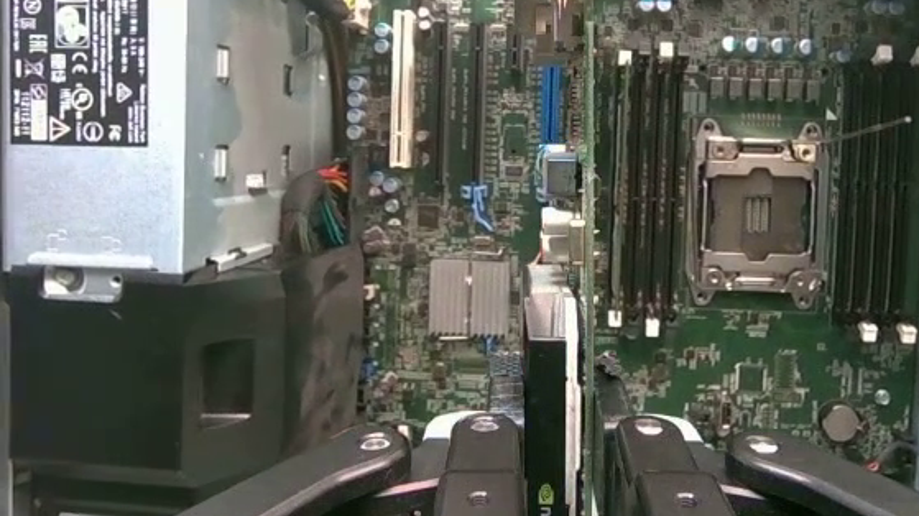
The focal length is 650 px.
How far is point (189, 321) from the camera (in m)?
0.225
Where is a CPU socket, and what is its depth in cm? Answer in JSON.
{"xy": [753, 194], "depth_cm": 35.4}
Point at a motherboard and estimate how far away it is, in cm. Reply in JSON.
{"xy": [740, 92], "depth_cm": 35.2}
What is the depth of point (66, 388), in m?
0.228
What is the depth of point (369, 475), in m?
0.090
